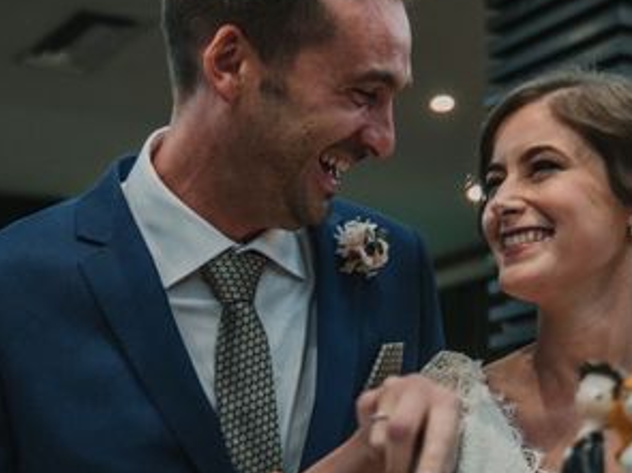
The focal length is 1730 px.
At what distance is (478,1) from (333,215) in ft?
17.2

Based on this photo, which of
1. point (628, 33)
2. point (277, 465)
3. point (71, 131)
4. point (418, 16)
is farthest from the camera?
point (71, 131)

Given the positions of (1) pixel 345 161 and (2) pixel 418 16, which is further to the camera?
(2) pixel 418 16

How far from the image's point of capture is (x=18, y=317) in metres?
1.85

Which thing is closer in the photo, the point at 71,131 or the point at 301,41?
the point at 301,41

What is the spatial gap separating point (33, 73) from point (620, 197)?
6468 mm

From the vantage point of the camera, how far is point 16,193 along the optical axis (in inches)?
426

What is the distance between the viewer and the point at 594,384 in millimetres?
1349

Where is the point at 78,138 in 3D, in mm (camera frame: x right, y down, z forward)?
(-1285, -531, 9490)

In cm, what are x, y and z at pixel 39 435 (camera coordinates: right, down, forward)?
(-29, 21, 181)

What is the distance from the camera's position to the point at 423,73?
8307 mm

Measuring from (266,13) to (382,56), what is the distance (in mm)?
138

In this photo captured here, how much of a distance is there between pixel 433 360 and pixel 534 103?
1.18ft

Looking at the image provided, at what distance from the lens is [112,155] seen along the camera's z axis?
32.2 feet

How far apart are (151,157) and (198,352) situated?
11.4 inches

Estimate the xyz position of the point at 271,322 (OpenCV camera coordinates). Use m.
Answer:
(-0.05, 0.10, 1.99)

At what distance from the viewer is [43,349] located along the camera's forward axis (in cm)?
184

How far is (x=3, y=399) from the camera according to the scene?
183 centimetres

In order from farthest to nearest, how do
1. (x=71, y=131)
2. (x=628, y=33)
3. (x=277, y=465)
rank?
(x=71, y=131)
(x=628, y=33)
(x=277, y=465)

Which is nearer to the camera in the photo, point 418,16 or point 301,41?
point 301,41

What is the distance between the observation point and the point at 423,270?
2189 millimetres

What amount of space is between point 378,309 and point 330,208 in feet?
0.49

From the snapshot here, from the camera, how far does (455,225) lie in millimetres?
11918
